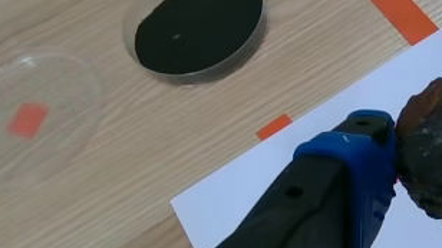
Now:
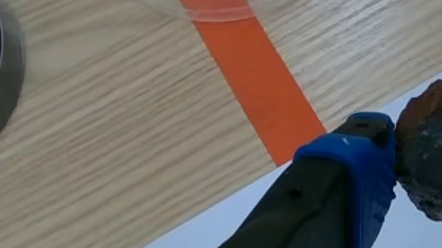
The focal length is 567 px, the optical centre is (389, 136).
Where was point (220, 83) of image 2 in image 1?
[375, 11]
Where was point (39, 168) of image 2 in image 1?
[282, 60]
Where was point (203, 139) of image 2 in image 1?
[369, 37]
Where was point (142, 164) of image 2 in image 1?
[337, 52]
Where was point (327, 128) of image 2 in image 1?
[437, 25]
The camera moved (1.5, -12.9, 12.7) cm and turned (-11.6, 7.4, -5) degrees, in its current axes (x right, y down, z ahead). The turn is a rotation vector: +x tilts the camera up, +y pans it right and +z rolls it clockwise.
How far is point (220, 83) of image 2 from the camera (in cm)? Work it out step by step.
Match in image 1: (375, 11)
Lens distortion: small
Without the rotation = (375, 11) rotated by (11.6, -7.4, 5) degrees = (315, -123)
Disparity in y = -123 - 83 = -206 px
Pixels from centre = -123 - 136 = -259 px
Depth = (focal length * move down - pixels from centre * move ahead) / disparity = (567 * (-12.9) - (-259) * 12.7) / (-206) = (-7314.3 - (-3289.3)) / (-206) = -4025 / (-206) = 19.5 cm
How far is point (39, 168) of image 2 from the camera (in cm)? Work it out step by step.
Match in image 1: (282, 60)
Lens distortion: too large to triangulate
Estimated depth ≈ 18.2 cm
